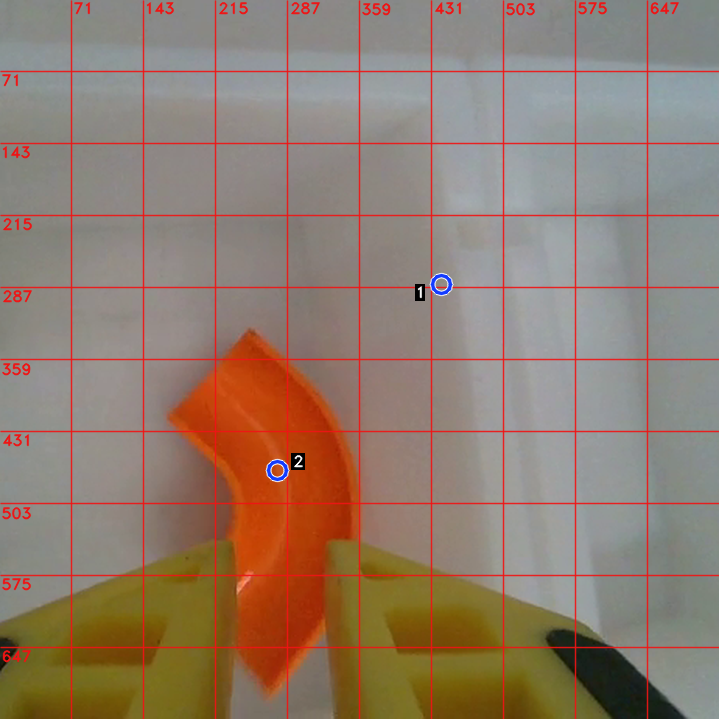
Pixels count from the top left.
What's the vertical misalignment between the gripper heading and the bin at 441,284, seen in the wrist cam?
up: 31 mm
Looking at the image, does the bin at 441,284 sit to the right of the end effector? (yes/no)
yes
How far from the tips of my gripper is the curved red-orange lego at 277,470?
53 mm
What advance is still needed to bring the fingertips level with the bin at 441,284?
43 mm
